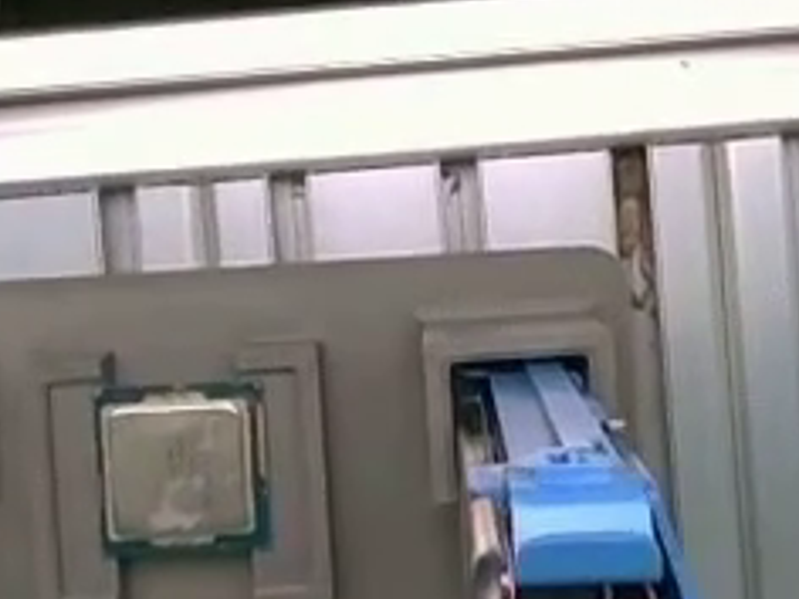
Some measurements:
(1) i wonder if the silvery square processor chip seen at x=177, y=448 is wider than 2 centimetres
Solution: yes
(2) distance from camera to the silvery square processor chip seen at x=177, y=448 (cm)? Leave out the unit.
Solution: 29.2
